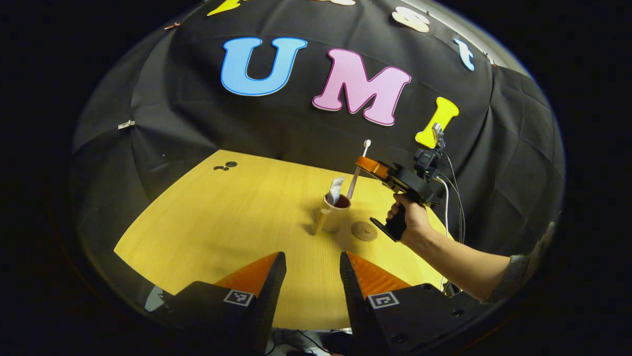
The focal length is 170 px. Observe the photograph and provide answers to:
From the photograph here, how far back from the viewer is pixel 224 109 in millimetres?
578

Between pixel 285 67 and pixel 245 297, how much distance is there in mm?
690

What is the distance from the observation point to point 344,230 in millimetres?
465

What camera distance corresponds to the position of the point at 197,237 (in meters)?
0.31

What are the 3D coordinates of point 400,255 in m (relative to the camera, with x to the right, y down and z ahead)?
(0.253, 0.262, 0.400)

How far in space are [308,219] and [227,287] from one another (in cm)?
40.6

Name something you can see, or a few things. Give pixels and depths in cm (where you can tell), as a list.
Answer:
- yellow worktop (228, 224): 38.2 cm
- single toothbrush (352, 185)

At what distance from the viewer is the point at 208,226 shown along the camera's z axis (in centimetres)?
35.1

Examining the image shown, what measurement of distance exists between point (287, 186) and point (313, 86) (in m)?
0.44

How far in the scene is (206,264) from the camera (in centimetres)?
25.6

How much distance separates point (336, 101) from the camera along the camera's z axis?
1.913 ft

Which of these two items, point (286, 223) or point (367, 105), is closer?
point (286, 223)

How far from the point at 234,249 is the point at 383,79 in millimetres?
800

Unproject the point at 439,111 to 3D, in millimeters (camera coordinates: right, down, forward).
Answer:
(572, -357, 552)

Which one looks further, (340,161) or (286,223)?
(340,161)

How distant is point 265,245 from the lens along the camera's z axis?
1.169 feet

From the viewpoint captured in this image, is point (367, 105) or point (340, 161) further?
point (340, 161)

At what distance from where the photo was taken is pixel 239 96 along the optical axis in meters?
0.55
